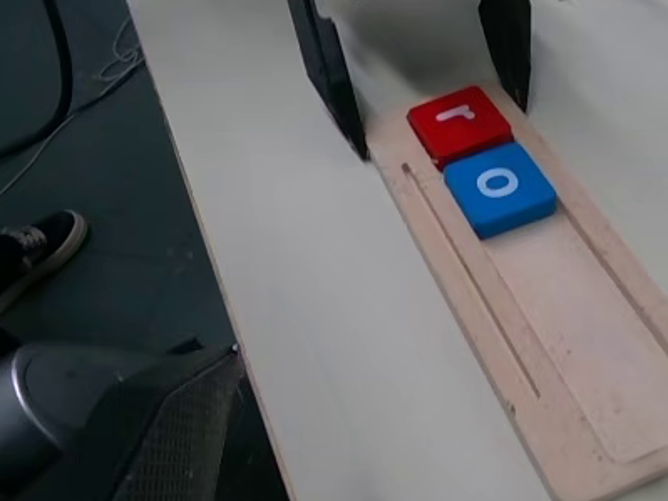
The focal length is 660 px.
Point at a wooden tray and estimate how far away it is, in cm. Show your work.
Location: (576, 337)
Edge pixels: (462, 330), (623, 244)
Size in pixels = sqrt((623 - 462)^2 + (330 - 244)^2) = 183 px
True size ≈ 6.1 cm
Distance = focal length * true size / size in pixels = 660 * 6.1 / 183 = 22.0 cm
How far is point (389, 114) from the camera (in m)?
0.271
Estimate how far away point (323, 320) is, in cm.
22.3
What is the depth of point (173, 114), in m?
0.295
